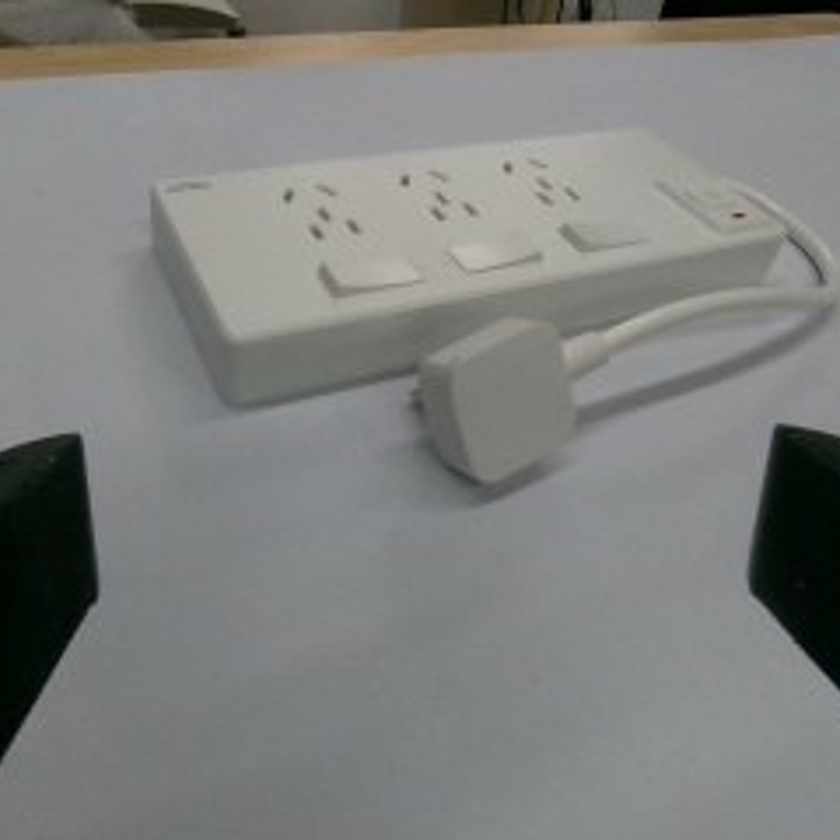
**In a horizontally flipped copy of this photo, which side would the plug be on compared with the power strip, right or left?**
left

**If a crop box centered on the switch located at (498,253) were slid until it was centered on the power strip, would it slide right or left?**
left

